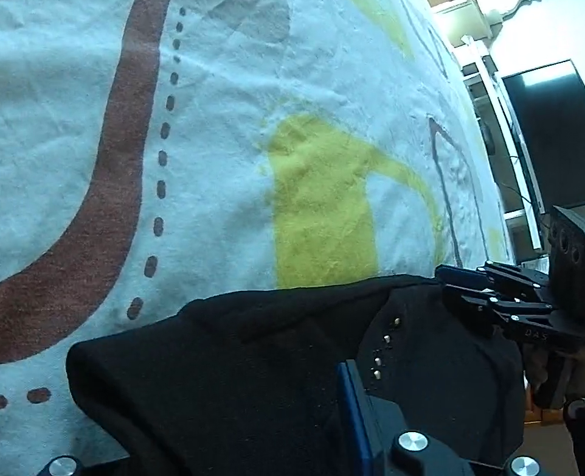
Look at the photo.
range to the spot at (55, 164) = 8.0 centimeters.
range to the spot at (67, 472) = 5.7 centimeters.
range to the spot at (303, 78) = 19.1 centimeters.
range to the spot at (51, 136) = 8.0 centimeters.
range to the spot at (377, 105) = 27.5 centimeters.
